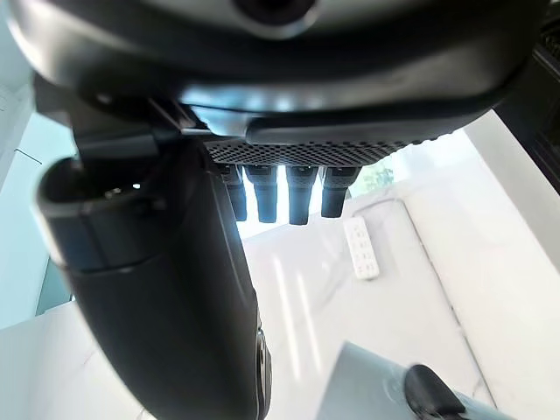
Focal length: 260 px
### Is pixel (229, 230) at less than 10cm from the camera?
Yes

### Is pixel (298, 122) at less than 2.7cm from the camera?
No

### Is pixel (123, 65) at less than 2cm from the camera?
No

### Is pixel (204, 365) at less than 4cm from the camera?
No

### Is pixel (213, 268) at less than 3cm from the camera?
No

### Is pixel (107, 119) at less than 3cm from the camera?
No

